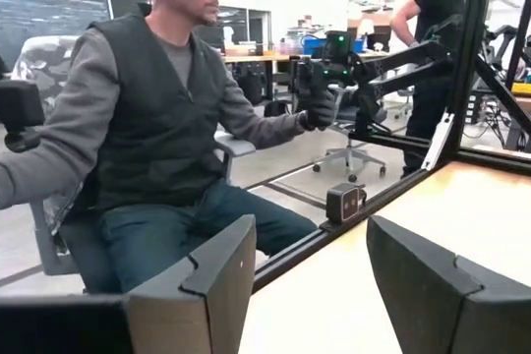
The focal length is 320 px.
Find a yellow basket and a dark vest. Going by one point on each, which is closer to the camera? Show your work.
Yellow basket: pixel (519, 88), depth: about 182.5 cm
Dark vest: pixel (159, 166), depth: about 69.6 cm
Compare the depths: 69.6 < 182.5
Answer: dark vest
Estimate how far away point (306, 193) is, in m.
2.642
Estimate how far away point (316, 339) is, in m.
0.293
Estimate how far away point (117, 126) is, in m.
0.644
